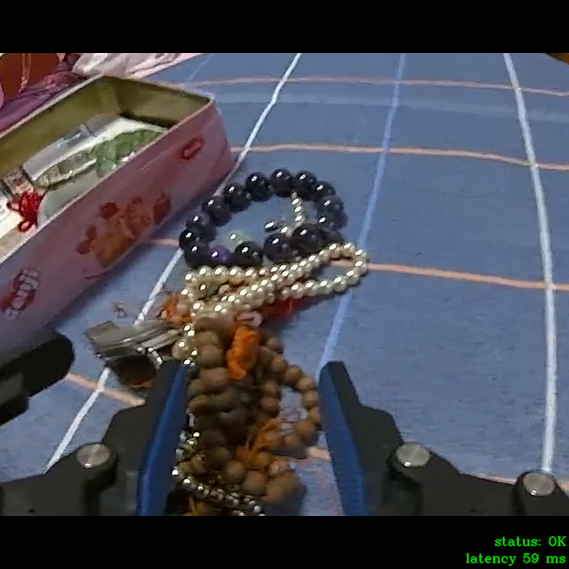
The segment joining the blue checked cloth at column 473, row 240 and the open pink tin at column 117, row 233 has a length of 18.1 centimeters.
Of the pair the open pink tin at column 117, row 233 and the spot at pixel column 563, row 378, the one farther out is the open pink tin at column 117, row 233.
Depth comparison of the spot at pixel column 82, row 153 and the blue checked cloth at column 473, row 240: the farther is the spot at pixel column 82, row 153.
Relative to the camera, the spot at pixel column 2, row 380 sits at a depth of 10.5 centimeters.
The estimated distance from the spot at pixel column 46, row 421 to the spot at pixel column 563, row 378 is 21.7 centimeters.
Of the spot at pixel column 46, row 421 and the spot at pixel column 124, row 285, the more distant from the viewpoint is the spot at pixel column 124, row 285.
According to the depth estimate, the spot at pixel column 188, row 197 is 24.6 centimeters from the camera.
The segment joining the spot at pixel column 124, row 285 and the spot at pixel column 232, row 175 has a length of 9.7 centimeters.
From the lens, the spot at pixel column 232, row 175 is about 26.2 centimeters away.
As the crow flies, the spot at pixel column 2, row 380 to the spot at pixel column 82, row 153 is 23.9 centimeters.
